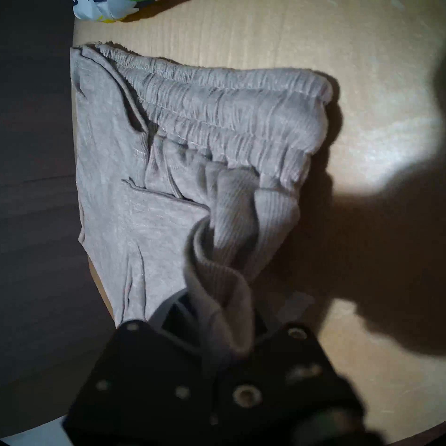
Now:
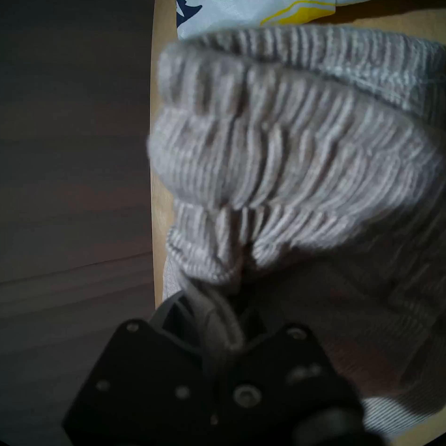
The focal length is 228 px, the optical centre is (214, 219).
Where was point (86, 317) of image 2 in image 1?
[32, 228]
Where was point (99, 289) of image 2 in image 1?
[43, 203]
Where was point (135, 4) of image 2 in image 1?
out of view
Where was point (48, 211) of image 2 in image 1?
out of view
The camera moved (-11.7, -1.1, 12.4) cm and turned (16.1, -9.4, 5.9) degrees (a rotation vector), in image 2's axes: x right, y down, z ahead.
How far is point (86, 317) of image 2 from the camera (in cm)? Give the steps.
Match in image 1: (32, 228)
Lens distortion: too large to triangulate
Estimated depth ≈ 89.8 cm
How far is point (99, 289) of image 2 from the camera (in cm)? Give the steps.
Match in image 1: (43, 203)
Lens distortion: too large to triangulate
Estimated depth ≈ 89.4 cm
